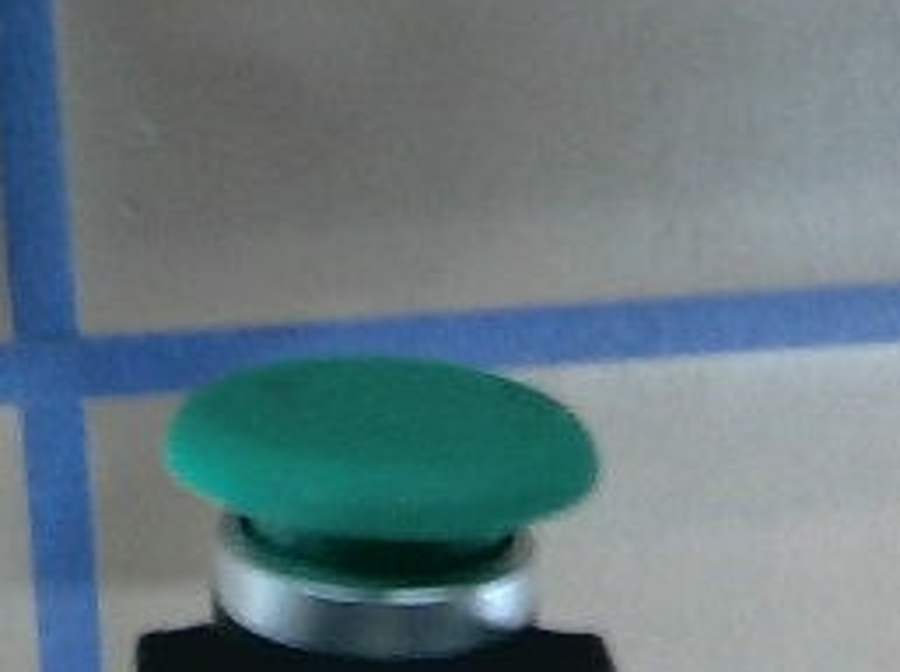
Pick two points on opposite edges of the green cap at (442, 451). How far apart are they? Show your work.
Actual size ≈ 4.3 cm
Edges: (169, 446), (593, 455)
Size in the image = sqrt((593 - 169)^2 + (455 - 446)^2) = 424 px
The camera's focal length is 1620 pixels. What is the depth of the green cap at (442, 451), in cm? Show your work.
Depth = focal length * actual size / size in the image = 1620 * 4.3 / 424 = 16.4 cm
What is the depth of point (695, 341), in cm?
26.0
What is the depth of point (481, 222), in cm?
25.2
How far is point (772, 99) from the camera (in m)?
0.255
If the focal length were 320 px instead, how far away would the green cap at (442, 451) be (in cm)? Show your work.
Depth = focal length * actual size / size in the image = 320 * 4.3 / 424 = 3.2 cm
